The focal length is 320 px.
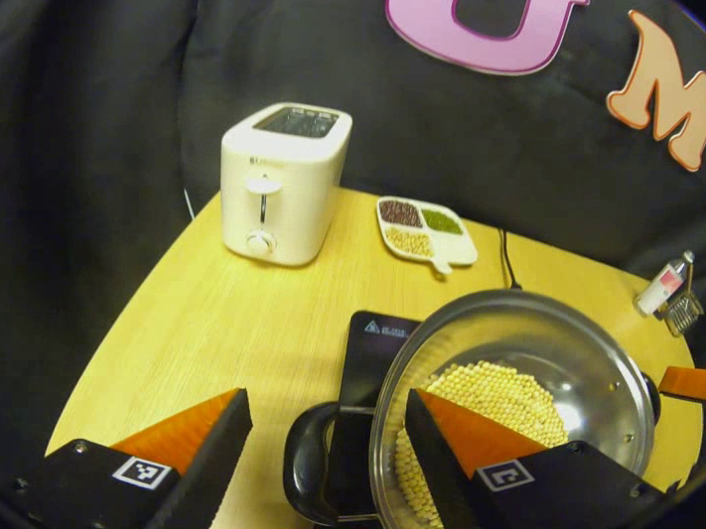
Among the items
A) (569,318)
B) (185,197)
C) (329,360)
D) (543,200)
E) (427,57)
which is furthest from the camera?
(185,197)

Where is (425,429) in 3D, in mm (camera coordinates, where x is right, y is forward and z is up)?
(32, 117, -80)

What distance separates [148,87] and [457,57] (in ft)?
1.62

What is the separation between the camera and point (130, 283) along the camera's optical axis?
0.56 meters

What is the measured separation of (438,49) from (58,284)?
0.73 meters

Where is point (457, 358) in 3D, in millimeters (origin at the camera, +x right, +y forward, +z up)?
(89, 249, -90)

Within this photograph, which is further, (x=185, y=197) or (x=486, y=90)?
(x=185, y=197)

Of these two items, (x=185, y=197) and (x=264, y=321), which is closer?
(x=264, y=321)

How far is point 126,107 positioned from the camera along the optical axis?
349 millimetres

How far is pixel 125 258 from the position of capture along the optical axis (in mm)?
517

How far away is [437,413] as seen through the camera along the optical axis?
0.12m

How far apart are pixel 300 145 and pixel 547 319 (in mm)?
307

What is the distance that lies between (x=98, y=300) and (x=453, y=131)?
0.73 metres

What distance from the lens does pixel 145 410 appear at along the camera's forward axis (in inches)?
8.40

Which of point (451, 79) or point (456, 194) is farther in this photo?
point (456, 194)

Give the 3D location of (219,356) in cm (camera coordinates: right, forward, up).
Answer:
(-12.9, 27.9, -10.3)

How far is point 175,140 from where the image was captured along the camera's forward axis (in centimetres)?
51.6

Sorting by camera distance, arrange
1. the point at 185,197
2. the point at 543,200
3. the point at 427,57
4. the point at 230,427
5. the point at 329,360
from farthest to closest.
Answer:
the point at 185,197 → the point at 543,200 → the point at 427,57 → the point at 329,360 → the point at 230,427

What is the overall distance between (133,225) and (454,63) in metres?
0.65

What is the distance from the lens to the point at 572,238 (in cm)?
56.3

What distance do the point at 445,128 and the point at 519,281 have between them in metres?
0.30

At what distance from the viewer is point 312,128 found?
15.72 inches

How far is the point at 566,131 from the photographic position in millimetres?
403
